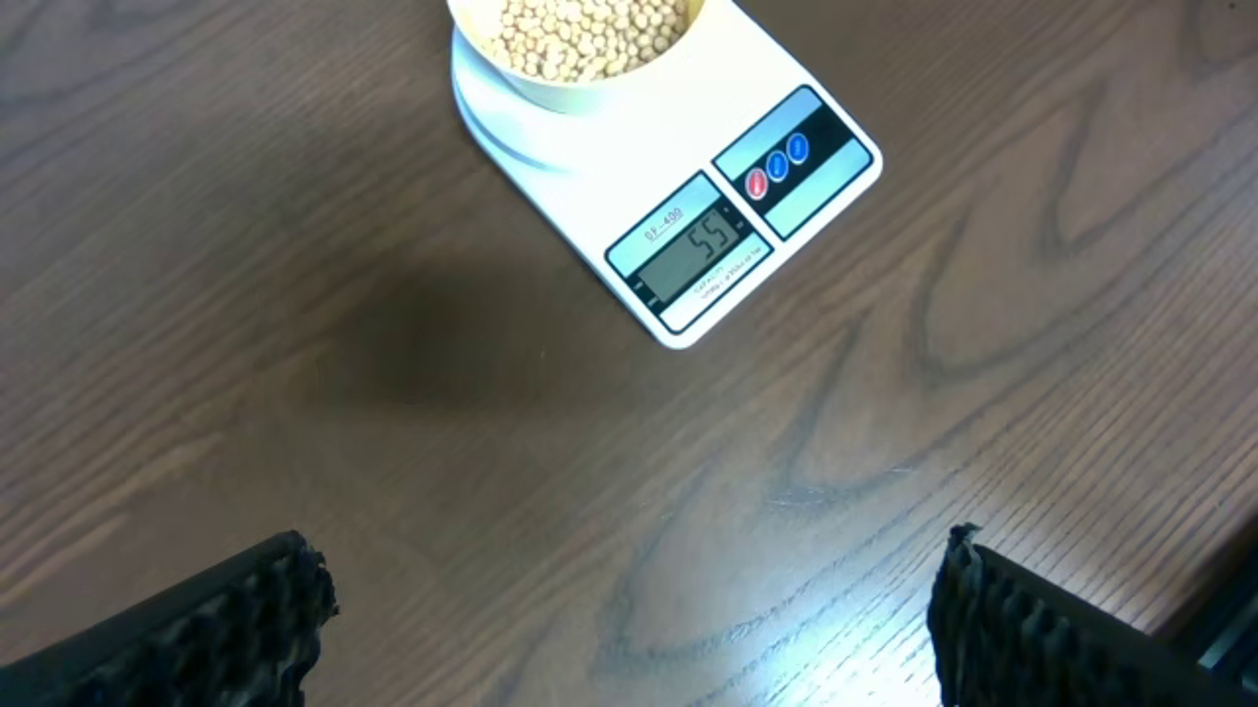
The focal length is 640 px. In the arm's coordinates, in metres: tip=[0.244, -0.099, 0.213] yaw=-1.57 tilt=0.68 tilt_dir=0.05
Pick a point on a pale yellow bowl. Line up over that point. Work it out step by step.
Pale yellow bowl: pixel (561, 97)
Where the gripper would land: (647, 523)
Gap right in the picture ≈ -0.038 m
Gap up in the picture ≈ 0.185 m
Picture right, in the arm's axes = (cos(yaw), sin(yaw)) = (cos(-1.57), sin(-1.57)) = (0.001, -1.000)
Picture up, in the arm's axes = (-sin(yaw), cos(yaw)) = (1.000, 0.001)
Move = gap right × picture right + gap up × picture up = -0.038 × (0.001, -1.000) + 0.185 × (1.000, 0.001) = (0.185, 0.038) m
Goal = tip + move = (0.244, -0.099) + (0.185, 0.038) = (0.429, -0.061) m
Length of the move = √(0.185² + 0.038²) = 0.189 m
Lined up to begin with (within 0.02 m)? 0.189 ≥ 0.02, so no
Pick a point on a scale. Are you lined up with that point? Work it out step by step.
Scale: pixel (688, 179)
Where the gripper would land: (647, 523)
Gap right in the picture ≈ 0.020 m
Gap up in the picture ≈ 0.169 m
Picture right, in the arm's axes = (cos(yaw), sin(yaw)) = (cos(-1.57), sin(-1.57)) = (0.001, -1.000)
Picture up, in the arm's axes = (-sin(yaw), cos(yaw)) = (1.000, 0.001)
Move = gap right × picture right + gap up × picture up = 0.020 × (0.001, -1.000) + 0.169 × (1.000, 0.001) = (0.169, -0.020) m
Goal = tip + move = (0.244, -0.099) + (0.169, -0.020) = (0.413, -0.119) m
Length of the move = √(0.169² + (-0.020)²) = 0.170 m
Lined up (within 0.02 m)? 0.170 ≥ 0.02, so no
